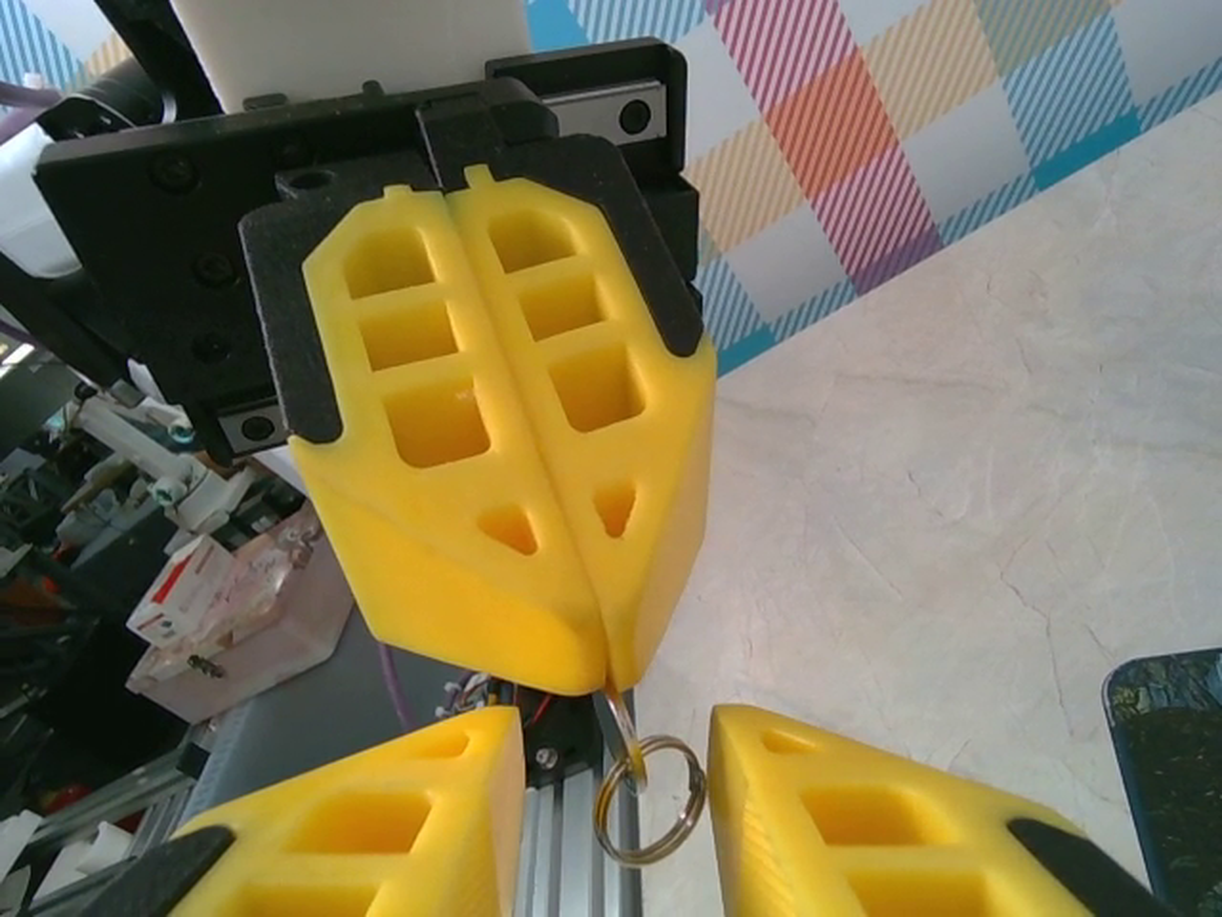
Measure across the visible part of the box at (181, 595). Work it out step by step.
Physical span ~ 13.8 cm
Endpoints: (149, 643), (217, 543)
Apparent span = sqrt((217 - 149)**2 + (643 - 543)**2) = 121 px
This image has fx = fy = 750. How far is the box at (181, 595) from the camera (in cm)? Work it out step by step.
Depth = focal length * physical span / apparent span = 750 * 13.8 / 121 = 85.5 cm
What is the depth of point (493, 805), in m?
0.075
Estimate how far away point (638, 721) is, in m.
0.466
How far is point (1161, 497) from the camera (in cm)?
36.4
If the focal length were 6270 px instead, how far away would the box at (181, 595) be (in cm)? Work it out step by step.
Depth = focal length * physical span / apparent span = 6270 * 13.8 / 121 = 715.1 cm
